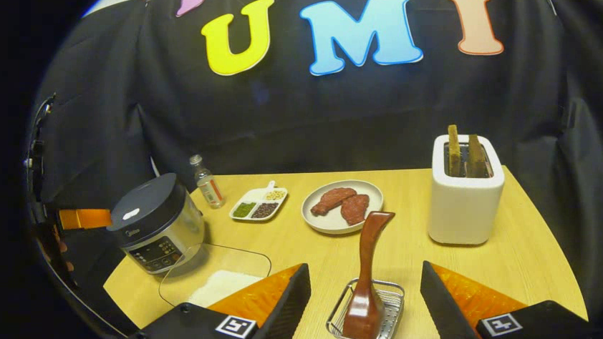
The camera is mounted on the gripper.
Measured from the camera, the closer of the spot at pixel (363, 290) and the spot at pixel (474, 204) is the spot at pixel (363, 290).
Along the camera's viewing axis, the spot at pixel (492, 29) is 40.2cm out.
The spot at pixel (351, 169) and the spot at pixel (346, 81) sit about 33.5cm from each other.
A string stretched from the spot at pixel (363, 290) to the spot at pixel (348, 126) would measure 58.8cm.
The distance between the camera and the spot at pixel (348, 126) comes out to 71.1cm.
